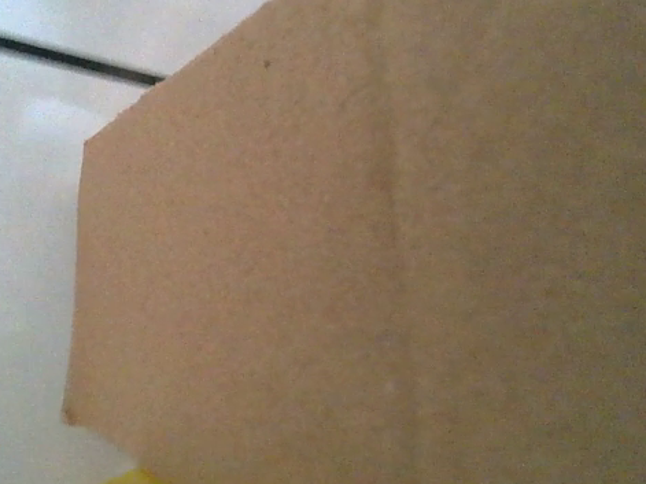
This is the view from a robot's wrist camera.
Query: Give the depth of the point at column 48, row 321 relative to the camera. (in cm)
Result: 9.7 cm
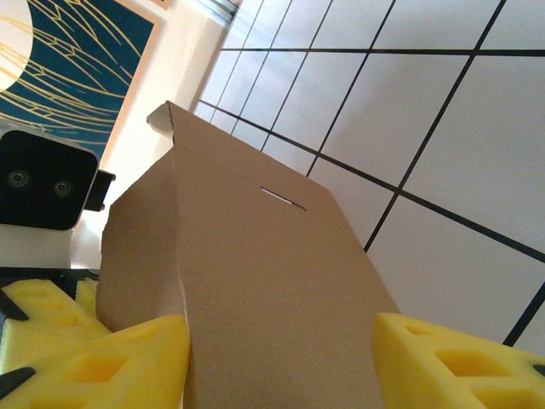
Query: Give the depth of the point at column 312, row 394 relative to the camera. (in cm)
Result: 11.2 cm
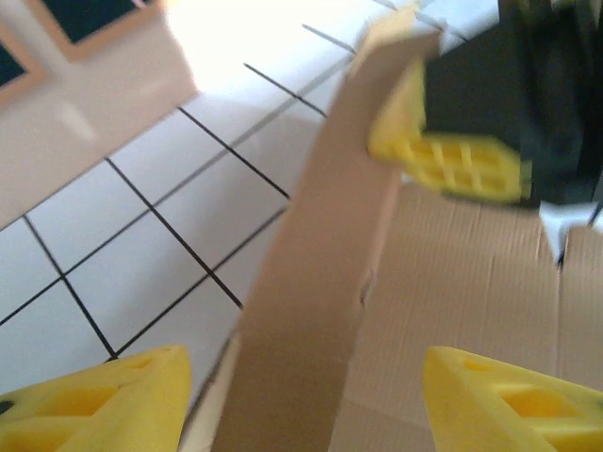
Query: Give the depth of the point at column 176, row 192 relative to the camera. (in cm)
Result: 37.3 cm
